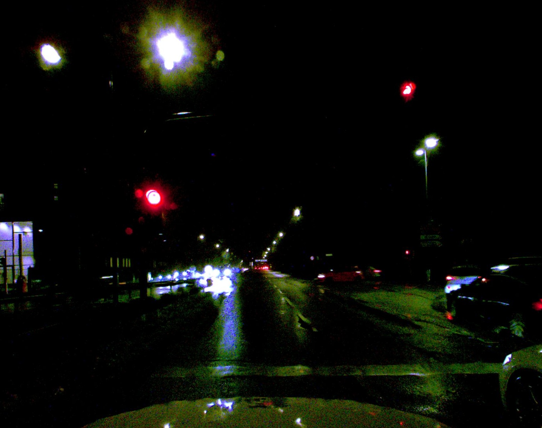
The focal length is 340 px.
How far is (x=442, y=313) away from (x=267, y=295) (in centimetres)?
888

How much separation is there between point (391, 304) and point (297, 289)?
27.7 ft

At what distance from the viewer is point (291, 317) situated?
10.3 m

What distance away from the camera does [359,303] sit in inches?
537

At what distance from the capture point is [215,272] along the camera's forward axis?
49.2m

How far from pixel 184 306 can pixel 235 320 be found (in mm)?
2438

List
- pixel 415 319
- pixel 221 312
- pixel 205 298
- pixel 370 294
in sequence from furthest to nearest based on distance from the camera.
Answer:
pixel 370 294, pixel 205 298, pixel 221 312, pixel 415 319

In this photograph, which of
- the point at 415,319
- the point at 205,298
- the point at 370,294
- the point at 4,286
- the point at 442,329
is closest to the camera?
the point at 442,329

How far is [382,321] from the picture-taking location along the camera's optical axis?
9.41 meters

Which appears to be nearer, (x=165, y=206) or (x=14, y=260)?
(x=165, y=206)

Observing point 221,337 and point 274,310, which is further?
point 274,310

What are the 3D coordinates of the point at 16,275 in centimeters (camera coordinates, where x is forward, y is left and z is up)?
(3302, 2572, -602)

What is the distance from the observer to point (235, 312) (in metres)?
11.6

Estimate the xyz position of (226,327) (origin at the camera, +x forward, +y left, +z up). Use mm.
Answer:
(8713, 1163, -2940)

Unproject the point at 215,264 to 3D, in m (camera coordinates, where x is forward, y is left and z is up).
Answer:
(41.41, 6.86, -6.09)

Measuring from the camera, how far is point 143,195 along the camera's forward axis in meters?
8.89

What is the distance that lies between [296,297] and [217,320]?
7.96 metres

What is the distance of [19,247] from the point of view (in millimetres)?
27480

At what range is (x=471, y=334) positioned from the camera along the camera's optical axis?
7.43m

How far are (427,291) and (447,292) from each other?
148 inches

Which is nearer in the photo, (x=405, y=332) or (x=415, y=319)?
(x=405, y=332)

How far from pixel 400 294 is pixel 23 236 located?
96.0ft

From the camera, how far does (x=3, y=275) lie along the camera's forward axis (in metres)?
31.3
